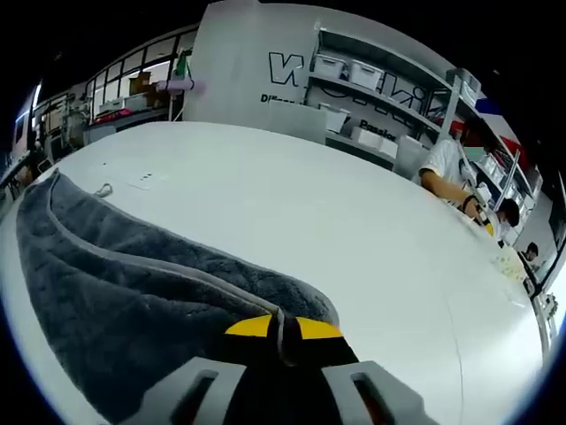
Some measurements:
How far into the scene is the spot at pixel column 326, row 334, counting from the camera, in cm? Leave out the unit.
8.6
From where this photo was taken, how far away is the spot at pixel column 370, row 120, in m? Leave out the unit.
1.889
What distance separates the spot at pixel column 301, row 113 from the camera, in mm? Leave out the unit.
1097
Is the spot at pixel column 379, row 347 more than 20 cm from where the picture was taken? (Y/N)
N.
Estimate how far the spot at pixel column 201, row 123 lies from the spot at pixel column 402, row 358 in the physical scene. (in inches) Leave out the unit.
38.7
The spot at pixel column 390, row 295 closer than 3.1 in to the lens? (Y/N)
N.
